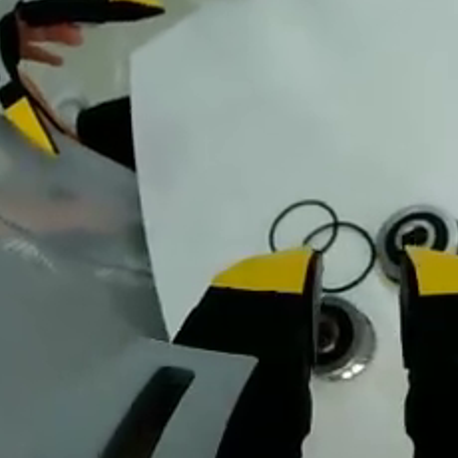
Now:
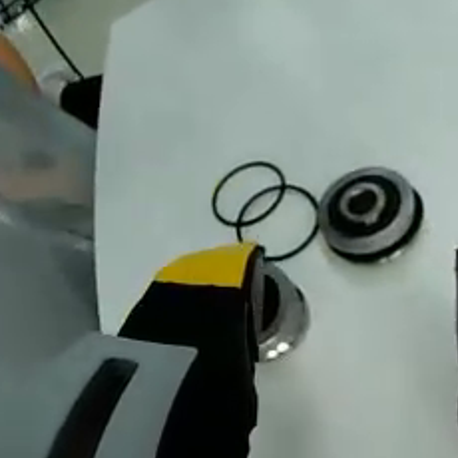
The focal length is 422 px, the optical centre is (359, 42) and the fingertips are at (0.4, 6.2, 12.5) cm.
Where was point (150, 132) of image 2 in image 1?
[193, 173]
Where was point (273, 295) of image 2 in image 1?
[347, 324]
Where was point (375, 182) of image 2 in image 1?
[425, 219]
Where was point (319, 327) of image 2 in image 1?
[385, 350]
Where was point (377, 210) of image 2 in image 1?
[428, 244]
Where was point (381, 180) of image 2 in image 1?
[430, 217]
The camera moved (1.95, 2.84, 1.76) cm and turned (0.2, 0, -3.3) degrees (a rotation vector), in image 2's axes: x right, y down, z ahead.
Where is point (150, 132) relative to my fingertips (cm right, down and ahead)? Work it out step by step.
Match in image 1: (193, 173)
Lens distortion: too large to triangulate
Depth by eye ≈ 28.1 cm
Right of the camera ≈ -15.5 cm
Down from the camera ≈ 6.7 cm
Offset = (right, down, depth) - fingertips = (-15.5, 6.7, 28.1) - (0.4, 6.2, 12.5) = (-15.9, 0.5, 15.6) cm
If I closed now, would that point be between the fingertips? no
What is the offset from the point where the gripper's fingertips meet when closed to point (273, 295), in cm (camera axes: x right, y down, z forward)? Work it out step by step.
Match in image 1: (347, 324)
Lens distortion: too large to triangulate
Depth by eye ≈ 13.6 cm
Right of the camera ≈ -3.2 cm
Down from the camera ≈ 9.5 cm
Offset = (right, down, depth) - fingertips = (-3.2, 9.5, 13.6) - (0.4, 6.2, 12.5) = (-3.6, 3.3, 1.1) cm
If I closed now, would that point be between the fingertips? no
